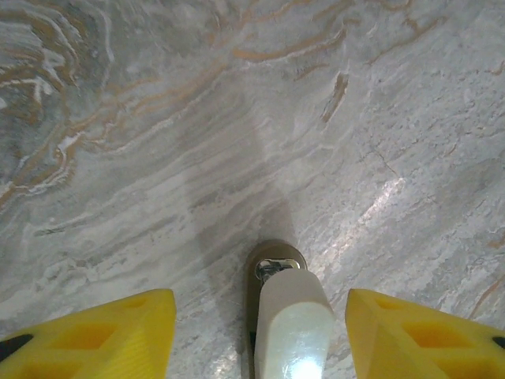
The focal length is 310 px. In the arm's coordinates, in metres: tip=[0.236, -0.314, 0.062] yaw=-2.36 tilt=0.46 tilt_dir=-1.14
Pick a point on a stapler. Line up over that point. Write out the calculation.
Stapler: pixel (288, 315)
Where the gripper would land: (257, 298)
Gap right in the image ≈ 0.008 m
Gap up in the image ≈ -0.002 m
Image right, in the arm's axes = (cos(yaw), sin(yaw)) = (cos(-2.36), sin(-2.36)) = (-0.710, -0.704)
Image up, in the arm's axes = (-sin(yaw), cos(yaw)) = (0.704, -0.710)
Move = gap right × image right + gap up × image up = 0.008 × (-0.710, -0.704) + (-0.002) × (0.704, -0.710) = (-0.007, -0.004) m
Goal = tip + move = (0.236, -0.314) + (-0.007, -0.004) = (0.229, -0.318) m
Distance to move = √((-0.007)² + (-0.004)²) = 0.008 m
Lined up already (within 0.02 m)? 0.008 < 0.02, so yes
